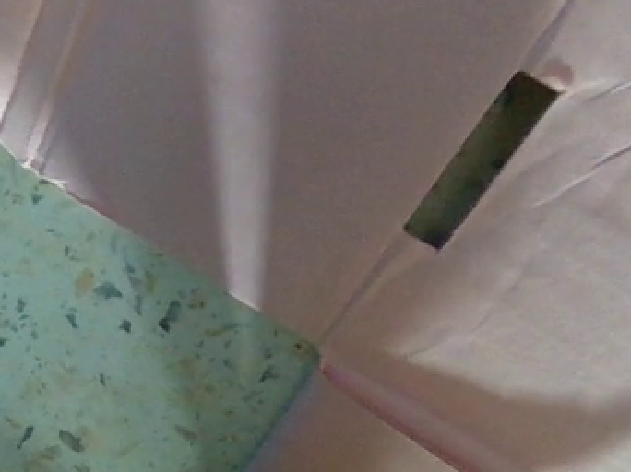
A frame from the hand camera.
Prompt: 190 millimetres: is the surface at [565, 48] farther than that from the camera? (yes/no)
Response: no

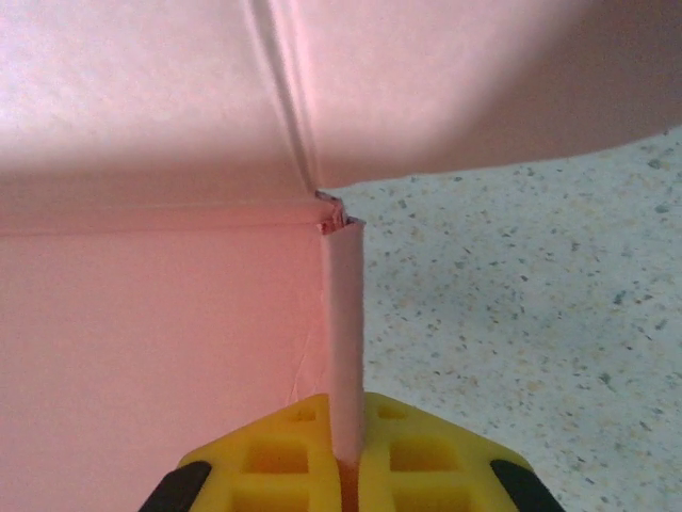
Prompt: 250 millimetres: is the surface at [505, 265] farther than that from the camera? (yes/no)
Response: no

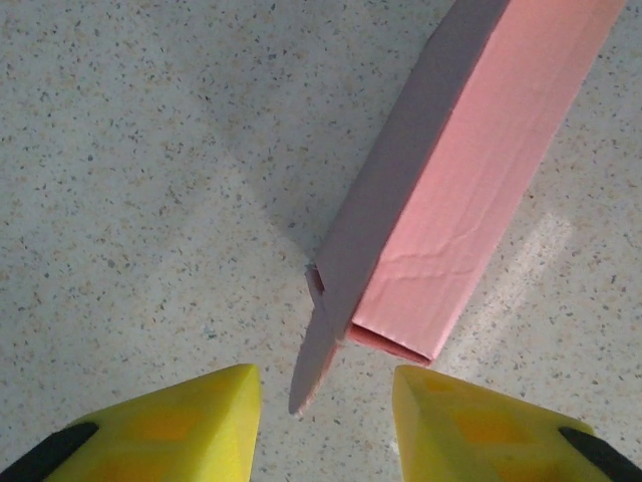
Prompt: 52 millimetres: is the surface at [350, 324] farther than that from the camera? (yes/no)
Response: yes

